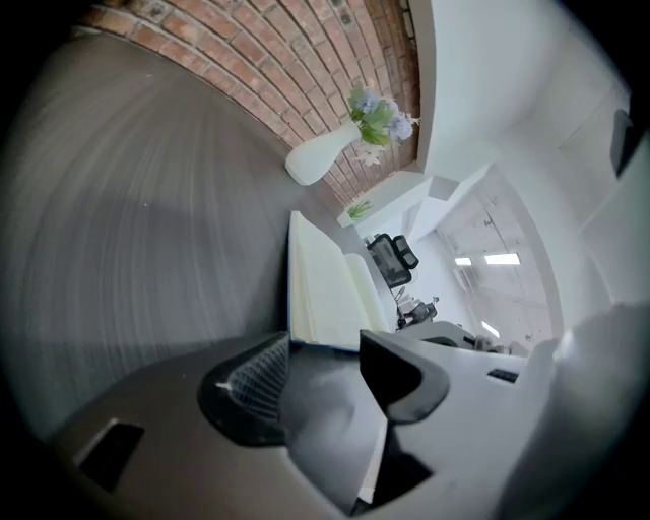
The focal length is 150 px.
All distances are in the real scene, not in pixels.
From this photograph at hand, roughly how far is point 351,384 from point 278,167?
0.42 m

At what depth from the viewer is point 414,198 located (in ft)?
4.04

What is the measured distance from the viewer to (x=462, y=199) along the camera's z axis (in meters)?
2.67

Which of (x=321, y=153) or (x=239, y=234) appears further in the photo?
(x=321, y=153)

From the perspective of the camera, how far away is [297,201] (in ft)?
0.98

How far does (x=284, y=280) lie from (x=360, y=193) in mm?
1197

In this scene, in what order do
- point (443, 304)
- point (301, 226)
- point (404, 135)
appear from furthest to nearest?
point (443, 304) → point (404, 135) → point (301, 226)

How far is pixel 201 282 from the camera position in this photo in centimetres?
8.1

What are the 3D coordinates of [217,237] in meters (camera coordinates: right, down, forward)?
(-0.086, -0.018, 0.107)

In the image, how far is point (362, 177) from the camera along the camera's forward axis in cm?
97.8

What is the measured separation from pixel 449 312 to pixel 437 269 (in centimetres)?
141.6

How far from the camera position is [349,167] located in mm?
837

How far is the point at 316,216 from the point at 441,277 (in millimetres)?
5229

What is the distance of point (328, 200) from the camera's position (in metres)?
0.60

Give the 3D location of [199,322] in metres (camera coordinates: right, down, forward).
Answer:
(-0.072, 0.036, 0.069)

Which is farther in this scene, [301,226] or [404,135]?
[404,135]

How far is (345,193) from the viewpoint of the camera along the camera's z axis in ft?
3.52

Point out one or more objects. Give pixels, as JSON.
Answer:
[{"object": "brick wall", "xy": [254, 71]}, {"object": "book", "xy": [323, 290]}]
